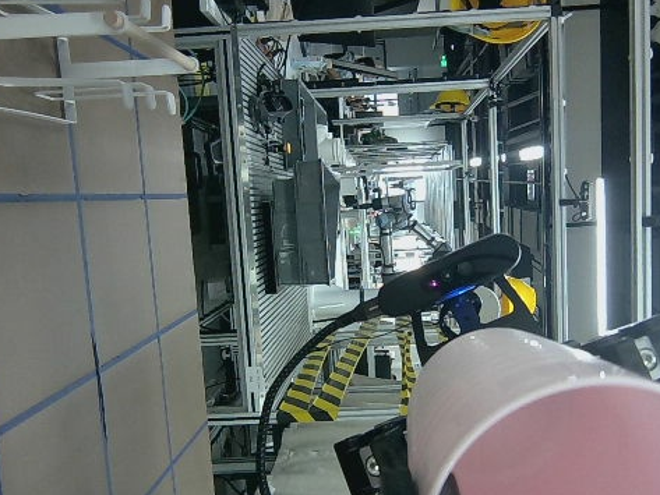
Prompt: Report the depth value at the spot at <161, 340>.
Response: 115.8 centimetres.

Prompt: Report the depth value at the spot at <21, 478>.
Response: 71.5 centimetres.

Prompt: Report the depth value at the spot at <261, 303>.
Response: 201.1 centimetres.

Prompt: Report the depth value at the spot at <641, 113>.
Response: 138.3 centimetres.

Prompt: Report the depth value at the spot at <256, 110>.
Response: 206.9 centimetres.

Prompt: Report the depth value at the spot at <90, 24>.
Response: 62.2 centimetres.

